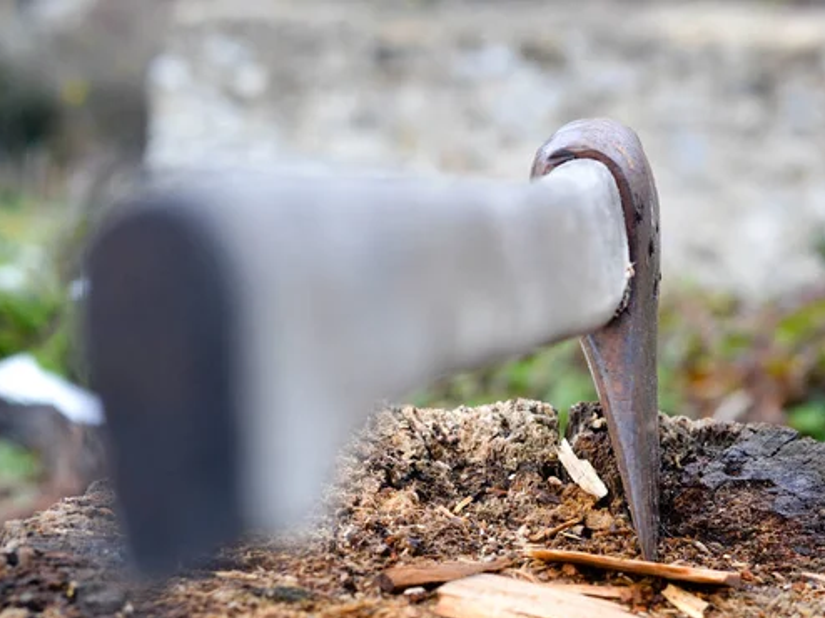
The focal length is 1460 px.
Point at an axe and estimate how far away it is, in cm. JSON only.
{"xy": [354, 324], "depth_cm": 42.8}
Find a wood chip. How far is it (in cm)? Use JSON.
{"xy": [553, 608], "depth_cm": 55.4}
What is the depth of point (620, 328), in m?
0.628
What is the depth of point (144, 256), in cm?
40.3
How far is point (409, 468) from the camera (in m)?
0.652
